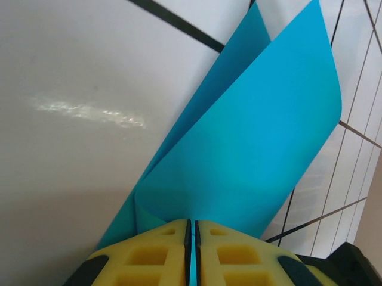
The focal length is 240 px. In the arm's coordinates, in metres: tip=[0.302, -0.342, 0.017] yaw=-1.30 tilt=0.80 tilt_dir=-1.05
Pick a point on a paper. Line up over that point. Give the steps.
Paper: at (257, 137)
Spot straight below the gripper: (182, 223)
Error right in the image ≈ 0.050 m
Error up in the image ≈ 0.029 m
Image right, in the arm's axes = (cos(yaw), sin(yaw)) = (cos(-1.30), sin(-1.30)) = (0.267, -0.964)
Image up, in the arm's axes = (-sin(yaw), cos(yaw)) = (0.964, 0.267)
Move = error right · image right + error up · image up = 0.050 · (0.267, -0.964) + 0.029 · (0.964, 0.267) = (0.041, -0.040) m
Target = tip + move = (0.302, -0.342) + (0.041, -0.040) = (0.343, -0.382) m
Length of the move = √(0.041² + (-0.040)²) = 0.057 m
Lined up already (within 0.02 m)? 0.057 ≥ 0.02, so no
